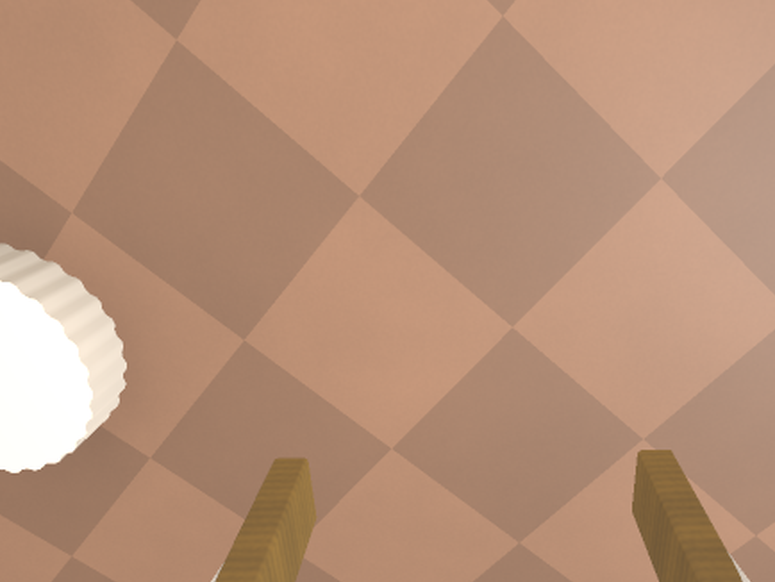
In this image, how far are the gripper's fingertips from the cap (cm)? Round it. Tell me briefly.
10 centimeters.
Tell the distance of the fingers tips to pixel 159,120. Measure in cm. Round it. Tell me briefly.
9 centimeters in a straight line.
